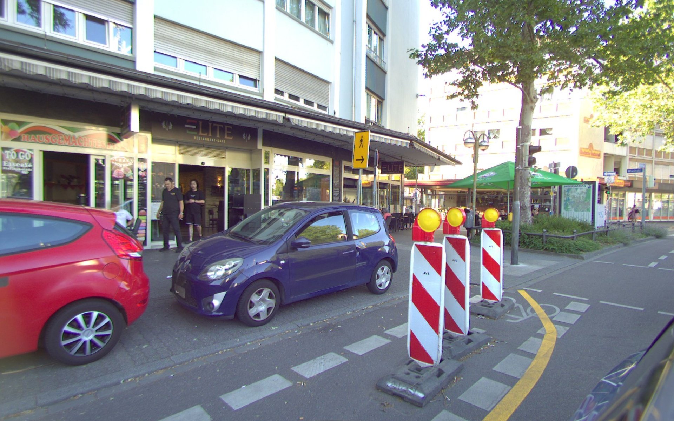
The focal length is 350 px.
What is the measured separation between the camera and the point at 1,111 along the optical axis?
22.7 ft

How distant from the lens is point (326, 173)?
13.4 metres

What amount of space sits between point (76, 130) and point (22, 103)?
0.98 meters

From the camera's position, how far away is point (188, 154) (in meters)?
10.1

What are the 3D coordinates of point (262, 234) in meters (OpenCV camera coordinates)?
(-0.96, 0.37, 4.78)

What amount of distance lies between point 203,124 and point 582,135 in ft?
102

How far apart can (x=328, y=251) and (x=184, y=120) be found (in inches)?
252

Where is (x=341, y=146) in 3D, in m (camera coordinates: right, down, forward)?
(0.38, -2.36, 14.12)

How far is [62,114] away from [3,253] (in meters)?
6.15

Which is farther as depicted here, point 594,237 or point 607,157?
point 607,157

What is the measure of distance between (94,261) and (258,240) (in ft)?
5.99

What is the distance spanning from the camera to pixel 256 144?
35.0 feet

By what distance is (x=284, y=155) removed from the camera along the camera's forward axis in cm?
1203

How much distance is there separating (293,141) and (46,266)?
9.28 metres

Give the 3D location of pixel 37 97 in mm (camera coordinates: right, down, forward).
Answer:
(-6153, -2194, 7270)

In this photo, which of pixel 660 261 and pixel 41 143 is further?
pixel 660 261

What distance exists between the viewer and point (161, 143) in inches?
377

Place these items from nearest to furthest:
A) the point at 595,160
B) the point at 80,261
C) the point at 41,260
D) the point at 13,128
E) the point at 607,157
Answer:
the point at 41,260
the point at 80,261
the point at 13,128
the point at 595,160
the point at 607,157

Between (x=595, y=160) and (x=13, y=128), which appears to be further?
(x=595, y=160)

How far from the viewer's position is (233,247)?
436 centimetres

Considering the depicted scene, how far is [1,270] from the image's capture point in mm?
2758

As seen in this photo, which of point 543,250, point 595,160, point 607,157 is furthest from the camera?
point 607,157

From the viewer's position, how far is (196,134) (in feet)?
31.0
